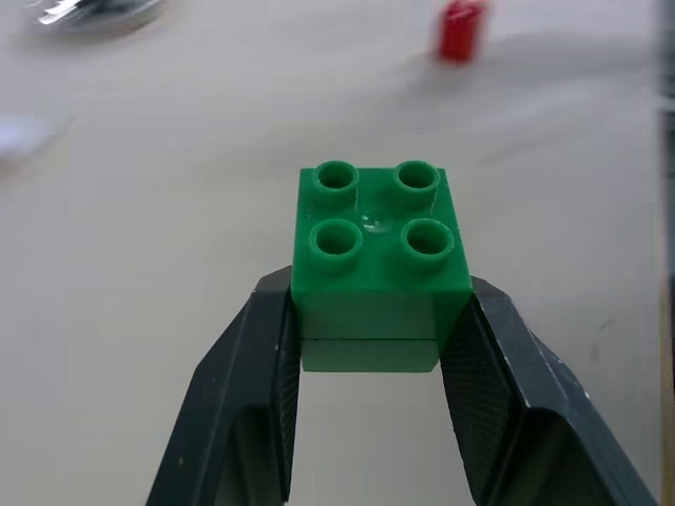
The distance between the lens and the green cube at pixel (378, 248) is 7.9 cm.
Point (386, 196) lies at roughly 8.8 cm from the camera.
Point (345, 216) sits 8.5 cm from the camera.
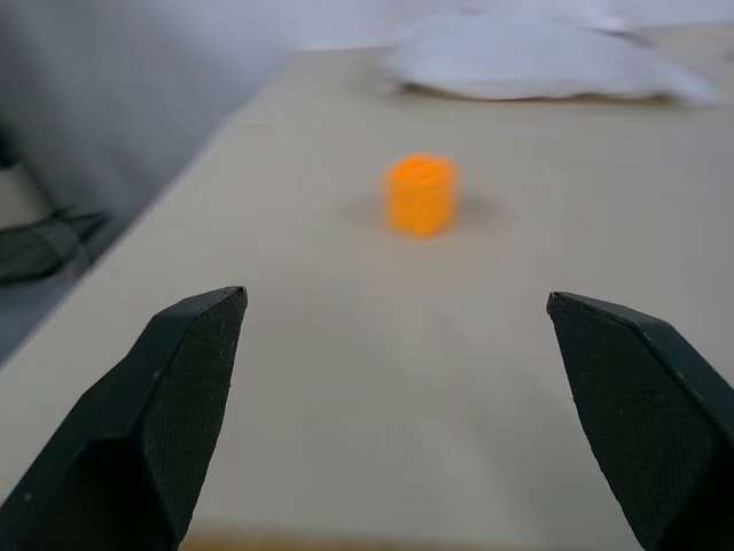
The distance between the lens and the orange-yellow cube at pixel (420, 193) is 27.8 cm.
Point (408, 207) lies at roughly 28.5 cm from the camera.
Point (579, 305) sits 9.1 cm from the camera.
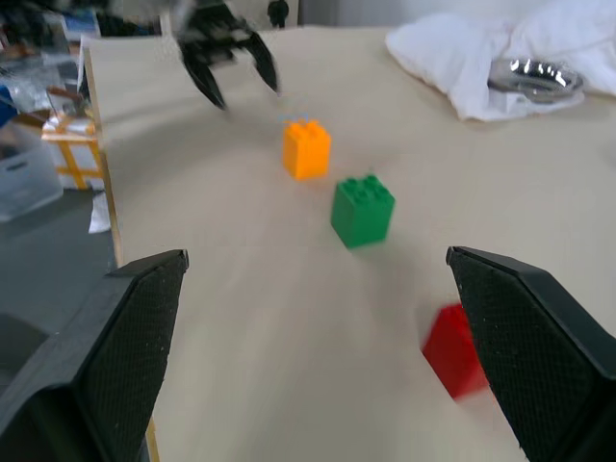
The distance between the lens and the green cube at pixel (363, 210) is 25.6 cm.
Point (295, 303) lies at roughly 24.5 cm from the camera.
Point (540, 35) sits 60.8 cm from the camera.
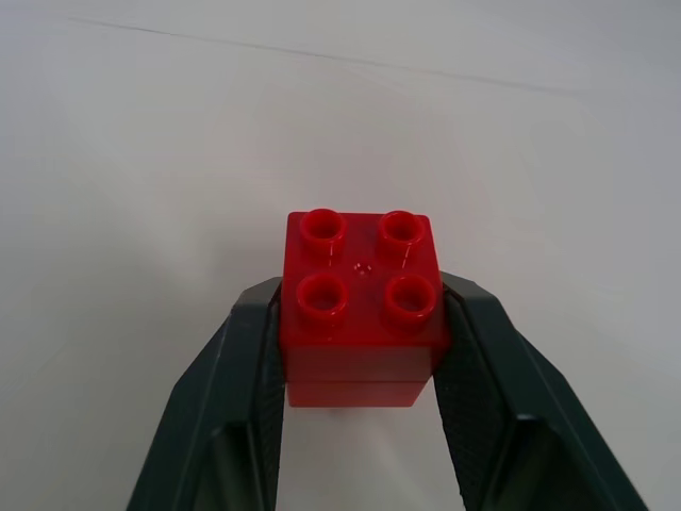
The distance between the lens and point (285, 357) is 7.7 cm.
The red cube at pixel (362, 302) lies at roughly 7.8 cm from the camera.
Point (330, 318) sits 7.2 cm from the camera.
